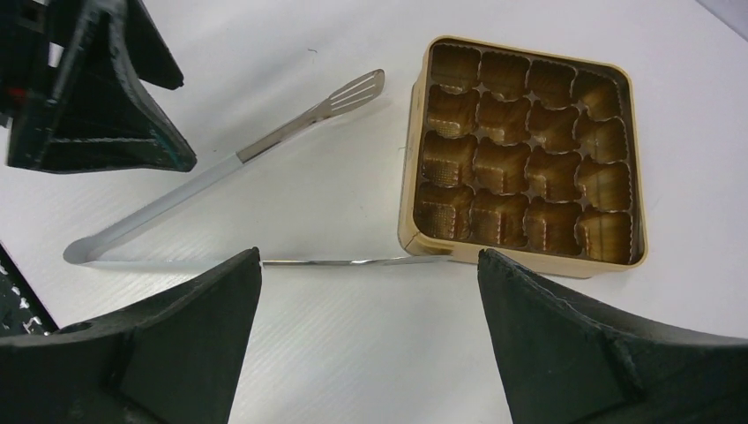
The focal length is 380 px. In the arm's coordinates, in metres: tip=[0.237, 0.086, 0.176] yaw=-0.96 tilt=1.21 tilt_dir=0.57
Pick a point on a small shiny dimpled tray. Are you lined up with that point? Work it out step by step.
Small shiny dimpled tray: at (520, 180)
Spot straight below the gripper: (349, 298)
Offset right in the image ≈ 0.136 m
Offset up in the image ≈ 0.091 m
Image right, in the arm's axes = (cos(yaw), sin(yaw)) = (cos(-0.96), sin(-0.96)) = (0.574, -0.819)
Image up, in the arm's axes = (-sin(yaw), cos(yaw)) = (0.819, 0.574)
Move = offset right × image right + offset up × image up = 0.136 × (0.574, -0.819) + 0.091 × (0.819, 0.574) = (0.153, -0.059) m
New position = tip + move = (0.237, 0.086) + (0.153, -0.059) = (0.390, 0.027) m
Distance to move = √(0.153² + (-0.059)²) = 0.164 m
Lined up (within 0.02 m)? 0.164 ≥ 0.02, so no
